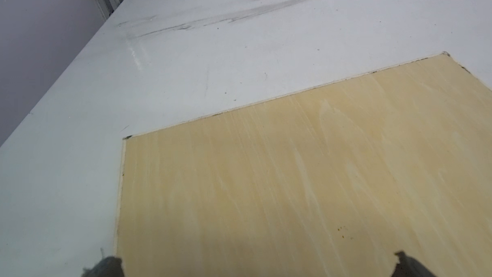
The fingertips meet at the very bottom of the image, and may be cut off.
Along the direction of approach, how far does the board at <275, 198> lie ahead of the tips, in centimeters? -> 8.0 cm from the fingertips.
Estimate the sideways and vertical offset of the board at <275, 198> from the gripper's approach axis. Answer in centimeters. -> Shift 0.8 cm to the right and 4.0 cm down.
